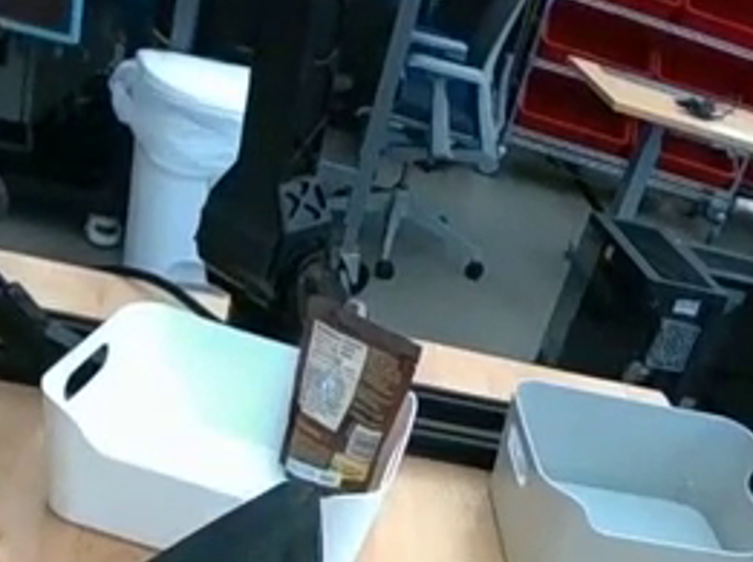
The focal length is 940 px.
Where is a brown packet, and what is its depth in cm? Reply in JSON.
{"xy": [356, 367], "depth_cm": 53.0}
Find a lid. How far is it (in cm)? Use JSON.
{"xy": [191, 79], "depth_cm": 219.8}
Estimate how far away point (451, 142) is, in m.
3.05
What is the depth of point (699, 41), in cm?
415.5
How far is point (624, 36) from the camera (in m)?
4.14
